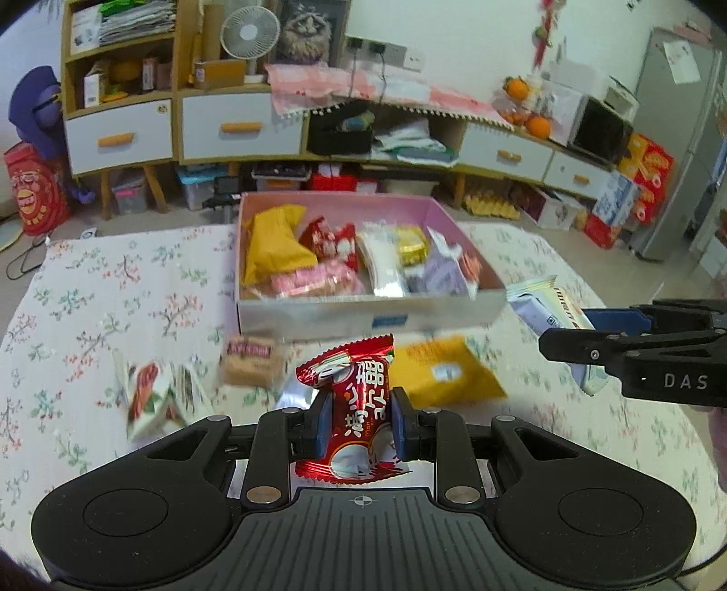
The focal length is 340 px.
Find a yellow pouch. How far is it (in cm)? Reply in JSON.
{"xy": [447, 373], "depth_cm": 22.8}
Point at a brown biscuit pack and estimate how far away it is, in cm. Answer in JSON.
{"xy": [250, 361], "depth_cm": 23.9}
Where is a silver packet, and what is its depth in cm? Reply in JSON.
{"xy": [295, 393], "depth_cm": 22.9}
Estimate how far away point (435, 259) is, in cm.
30.0
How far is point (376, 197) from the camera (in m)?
0.417
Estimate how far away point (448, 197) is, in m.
1.339
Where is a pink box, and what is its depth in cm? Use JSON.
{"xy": [363, 313], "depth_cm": 27.6}
